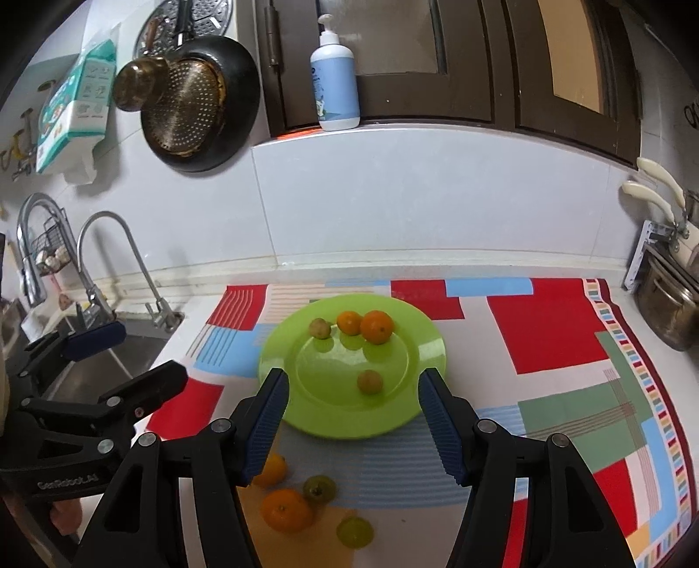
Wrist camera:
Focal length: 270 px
Comparing the patchwork cloth with the smooth green round fruit at column 319, row 488, the nearer to the camera is the smooth green round fruit.
The width across the large orange at column 377, row 326 works out to 3.8 centimeters.
